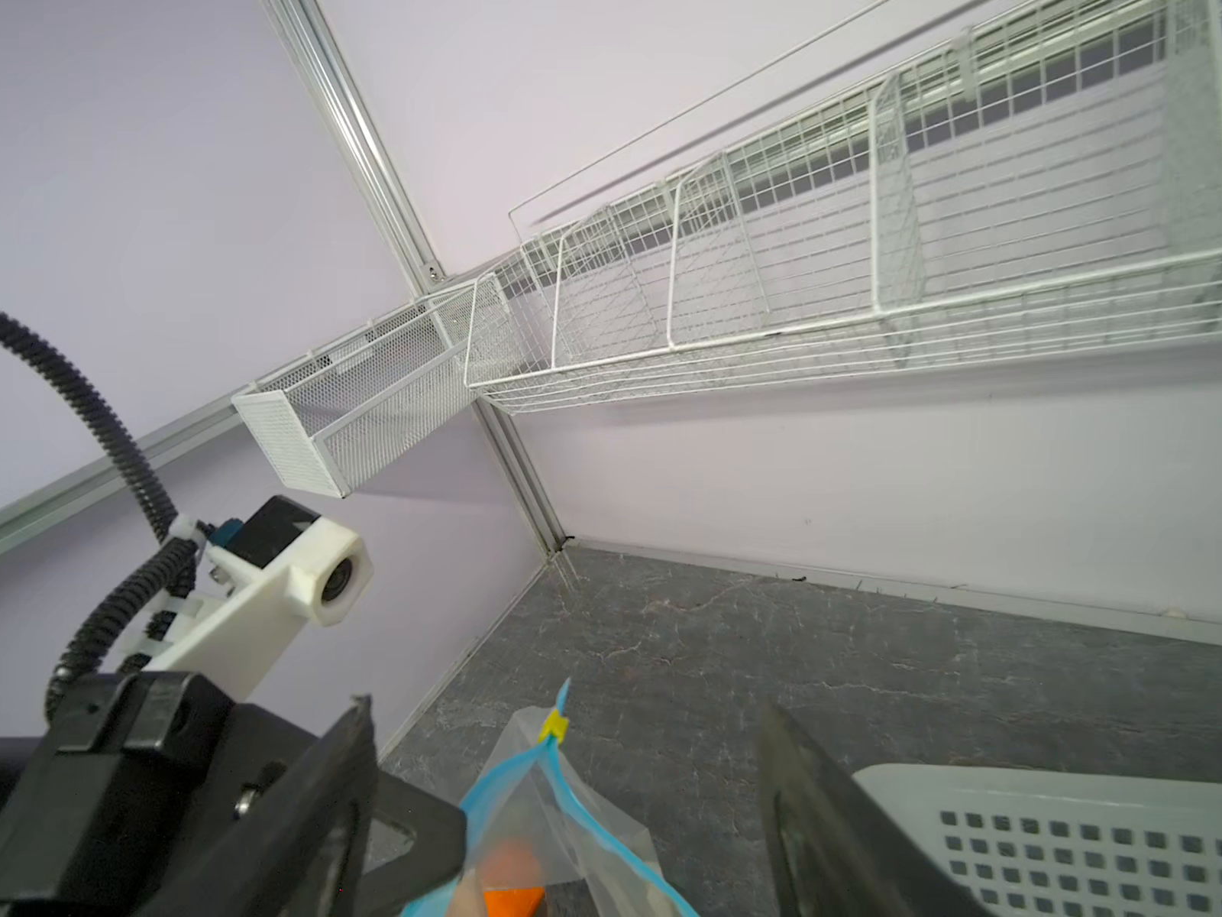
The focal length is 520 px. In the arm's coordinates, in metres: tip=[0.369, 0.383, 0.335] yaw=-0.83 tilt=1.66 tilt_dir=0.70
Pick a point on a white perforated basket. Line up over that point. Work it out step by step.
White perforated basket: at (1073, 845)
Where the gripper would land: below the image
Offset right in the image: about 0.146 m
Offset up in the image: about 0.085 m
Image right, in the arm's axes = (cos(yaw), sin(yaw)) = (cos(-0.83), sin(-0.83)) = (0.675, -0.738)
Image up, in the arm's axes = (-sin(yaw), cos(yaw)) = (0.738, 0.675)
Move = offset right * image right + offset up * image up = 0.146 * (0.675, -0.738) + 0.085 * (0.738, 0.675) = (0.161, -0.050) m
Goal = tip + move = (0.369, 0.383) + (0.161, -0.050) = (0.530, 0.333) m
Distance to move = sqrt(0.161^2 + (-0.050)^2) = 0.169 m
Lined up before moving (within 0.02 m)? 0.169 >= 0.02, so no
